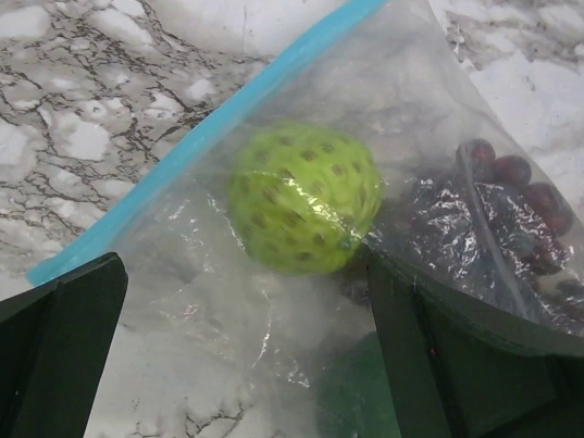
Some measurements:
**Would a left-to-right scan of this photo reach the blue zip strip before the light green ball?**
Yes

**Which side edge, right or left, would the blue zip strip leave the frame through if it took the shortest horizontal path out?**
Left

